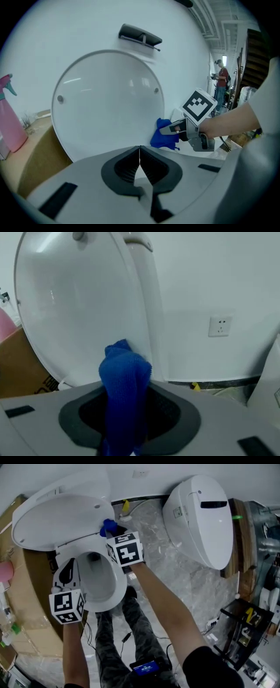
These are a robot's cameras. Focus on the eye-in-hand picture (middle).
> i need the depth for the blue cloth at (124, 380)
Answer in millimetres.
75 mm
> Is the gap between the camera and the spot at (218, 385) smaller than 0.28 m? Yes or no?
no
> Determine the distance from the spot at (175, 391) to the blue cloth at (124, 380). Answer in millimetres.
42 mm
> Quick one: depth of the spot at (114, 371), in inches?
3.0 in
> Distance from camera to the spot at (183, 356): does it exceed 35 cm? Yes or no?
yes
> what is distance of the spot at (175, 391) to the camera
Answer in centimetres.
7.9 cm
